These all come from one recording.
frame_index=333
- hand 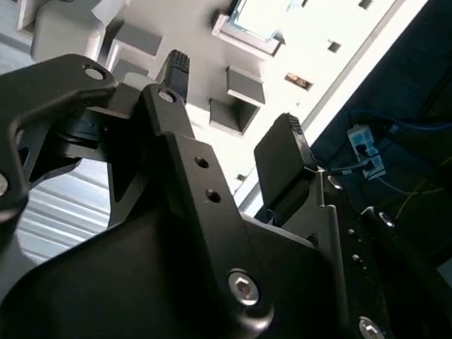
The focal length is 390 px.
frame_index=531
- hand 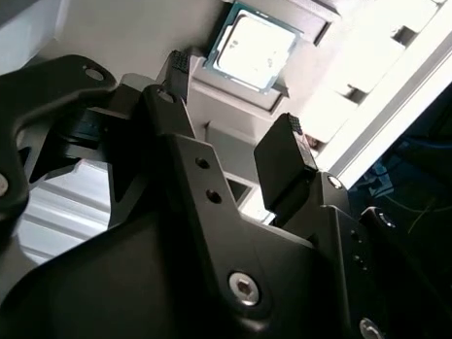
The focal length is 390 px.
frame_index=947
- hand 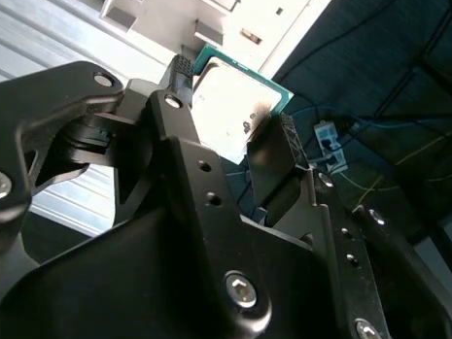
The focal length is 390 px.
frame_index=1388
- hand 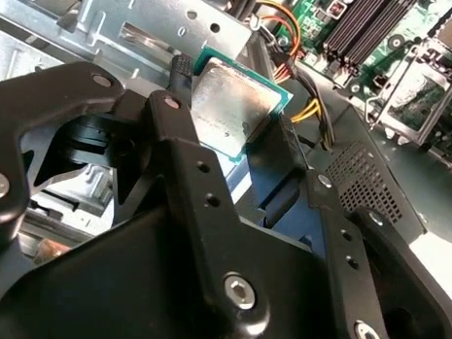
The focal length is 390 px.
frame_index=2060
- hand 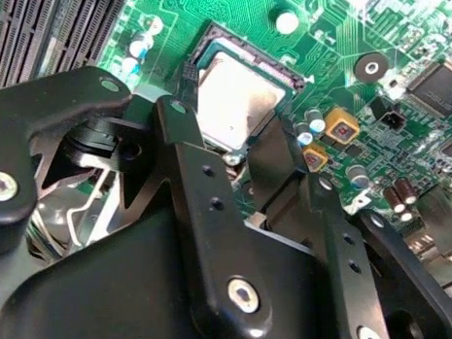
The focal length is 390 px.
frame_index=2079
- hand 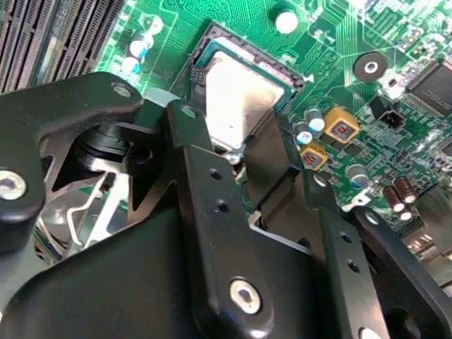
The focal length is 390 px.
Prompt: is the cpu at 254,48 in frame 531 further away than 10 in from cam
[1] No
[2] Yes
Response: [1]

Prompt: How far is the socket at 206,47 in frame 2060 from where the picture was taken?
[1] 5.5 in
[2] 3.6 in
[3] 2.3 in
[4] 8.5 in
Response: [1]

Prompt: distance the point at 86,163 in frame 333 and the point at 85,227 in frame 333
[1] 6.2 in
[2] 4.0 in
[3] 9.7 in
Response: [2]

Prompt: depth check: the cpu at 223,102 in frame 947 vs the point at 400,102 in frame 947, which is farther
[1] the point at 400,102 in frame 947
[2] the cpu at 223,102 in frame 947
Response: [1]

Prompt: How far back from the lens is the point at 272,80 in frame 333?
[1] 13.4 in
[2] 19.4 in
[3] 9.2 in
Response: [1]

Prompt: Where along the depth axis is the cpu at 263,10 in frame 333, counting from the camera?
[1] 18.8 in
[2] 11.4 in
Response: [2]

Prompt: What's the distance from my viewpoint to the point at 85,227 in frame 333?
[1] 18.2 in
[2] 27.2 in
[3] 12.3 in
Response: [1]

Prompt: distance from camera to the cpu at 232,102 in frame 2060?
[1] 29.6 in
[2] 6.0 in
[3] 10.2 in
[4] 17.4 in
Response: [2]

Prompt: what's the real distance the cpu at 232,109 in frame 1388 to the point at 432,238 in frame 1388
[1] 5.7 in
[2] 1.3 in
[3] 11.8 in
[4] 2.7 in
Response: [1]

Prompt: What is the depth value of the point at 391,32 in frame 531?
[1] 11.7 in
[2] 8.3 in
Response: [2]

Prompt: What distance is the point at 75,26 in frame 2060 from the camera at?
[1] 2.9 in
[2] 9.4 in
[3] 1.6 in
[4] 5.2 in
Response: [4]

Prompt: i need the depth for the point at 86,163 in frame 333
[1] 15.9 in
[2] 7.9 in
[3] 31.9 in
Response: [1]

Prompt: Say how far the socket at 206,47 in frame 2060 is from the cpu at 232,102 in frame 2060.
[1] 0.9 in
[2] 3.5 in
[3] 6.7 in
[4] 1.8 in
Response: [1]

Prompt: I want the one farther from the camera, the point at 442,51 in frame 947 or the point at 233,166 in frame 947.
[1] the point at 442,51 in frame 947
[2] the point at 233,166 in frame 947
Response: [2]

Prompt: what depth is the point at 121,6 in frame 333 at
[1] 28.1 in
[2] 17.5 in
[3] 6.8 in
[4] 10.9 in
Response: [4]

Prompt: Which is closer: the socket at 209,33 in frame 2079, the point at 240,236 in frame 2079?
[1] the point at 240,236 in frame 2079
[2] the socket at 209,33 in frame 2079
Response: [1]

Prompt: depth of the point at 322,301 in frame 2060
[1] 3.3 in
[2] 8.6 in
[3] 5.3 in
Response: [1]

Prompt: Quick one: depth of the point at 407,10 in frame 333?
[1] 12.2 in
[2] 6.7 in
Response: [1]

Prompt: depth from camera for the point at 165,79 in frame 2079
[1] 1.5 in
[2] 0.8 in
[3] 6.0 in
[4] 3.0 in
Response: [3]

